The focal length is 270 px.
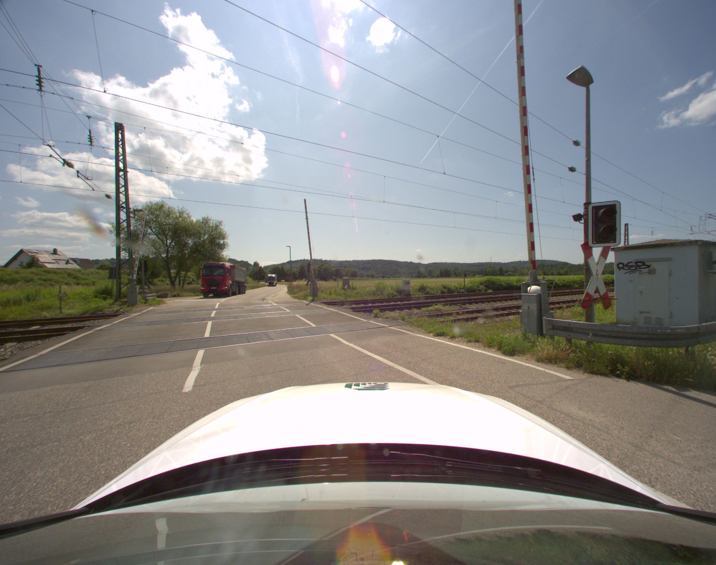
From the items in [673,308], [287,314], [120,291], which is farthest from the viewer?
[120,291]

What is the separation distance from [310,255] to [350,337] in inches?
562

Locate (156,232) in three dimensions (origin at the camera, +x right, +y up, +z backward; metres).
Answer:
(-27.22, 6.24, -35.34)

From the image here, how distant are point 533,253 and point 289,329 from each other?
7.08m

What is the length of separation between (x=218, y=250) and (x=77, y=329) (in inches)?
1286

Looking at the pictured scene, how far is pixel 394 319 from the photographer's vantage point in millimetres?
10482

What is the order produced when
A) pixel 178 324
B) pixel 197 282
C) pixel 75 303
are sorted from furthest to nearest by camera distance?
pixel 197 282 → pixel 75 303 → pixel 178 324

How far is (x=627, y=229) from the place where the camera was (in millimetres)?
47466

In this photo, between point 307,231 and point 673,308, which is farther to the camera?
point 307,231

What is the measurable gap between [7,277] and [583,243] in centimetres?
5441

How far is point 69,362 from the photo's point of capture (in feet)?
18.5

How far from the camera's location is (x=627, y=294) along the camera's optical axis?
8.12 meters

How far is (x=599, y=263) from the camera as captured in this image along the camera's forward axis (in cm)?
501

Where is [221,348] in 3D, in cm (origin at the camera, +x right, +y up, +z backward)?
(-353, -165, -669)

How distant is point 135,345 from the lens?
23.2 ft

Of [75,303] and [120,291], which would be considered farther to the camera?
[120,291]

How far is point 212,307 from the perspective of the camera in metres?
16.3

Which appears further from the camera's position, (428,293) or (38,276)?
(38,276)

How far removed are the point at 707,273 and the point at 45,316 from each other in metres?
25.9

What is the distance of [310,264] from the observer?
21.2 metres

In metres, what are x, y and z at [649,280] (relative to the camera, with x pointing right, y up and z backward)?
(8.22, 0.01, -7.70)

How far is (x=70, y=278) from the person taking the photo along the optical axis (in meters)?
41.1

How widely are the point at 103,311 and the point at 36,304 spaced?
133 inches
